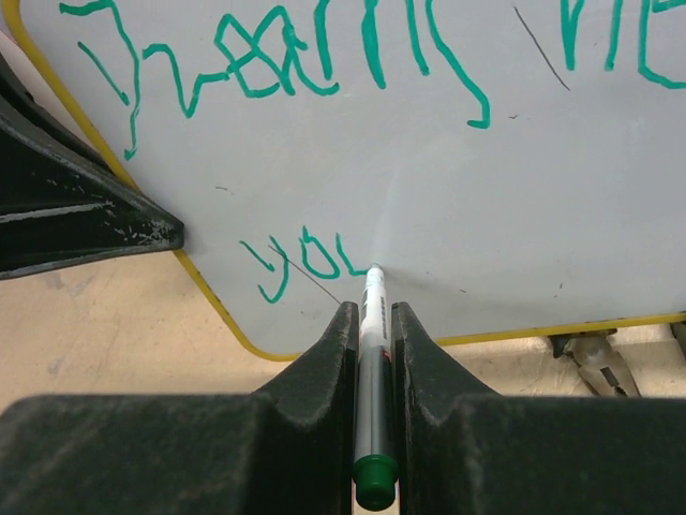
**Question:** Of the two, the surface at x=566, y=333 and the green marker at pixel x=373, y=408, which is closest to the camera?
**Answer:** the green marker at pixel x=373, y=408

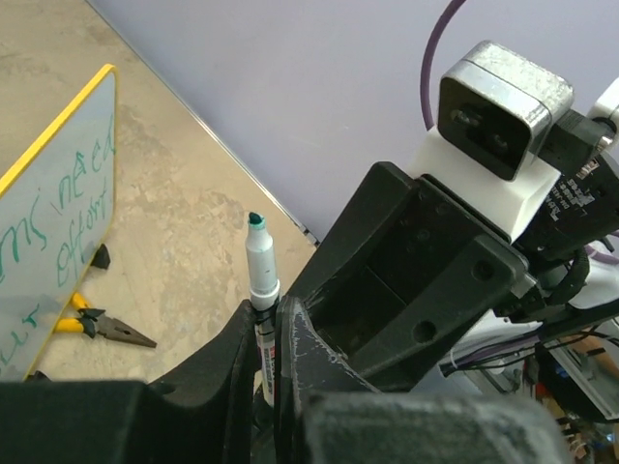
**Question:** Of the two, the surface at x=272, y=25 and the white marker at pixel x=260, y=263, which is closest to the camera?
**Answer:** the white marker at pixel x=260, y=263

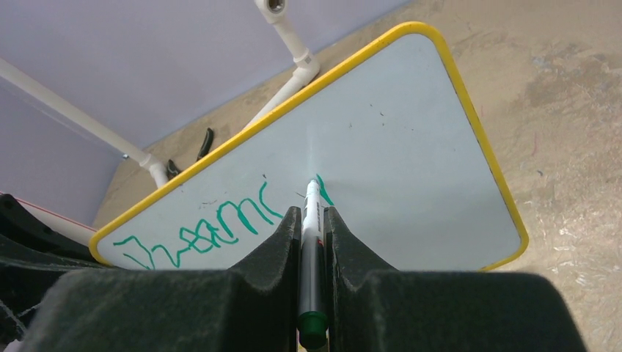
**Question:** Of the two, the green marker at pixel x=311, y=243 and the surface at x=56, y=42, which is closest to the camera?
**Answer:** the green marker at pixel x=311, y=243

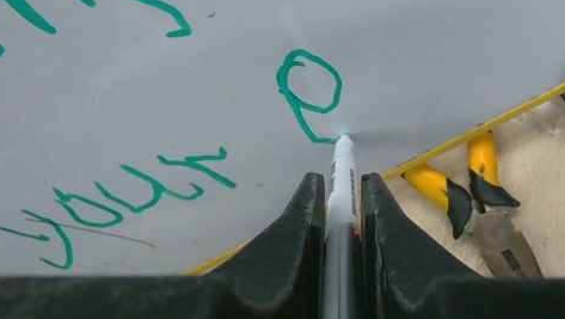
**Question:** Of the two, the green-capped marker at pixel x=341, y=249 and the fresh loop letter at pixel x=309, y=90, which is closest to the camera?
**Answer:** the green-capped marker

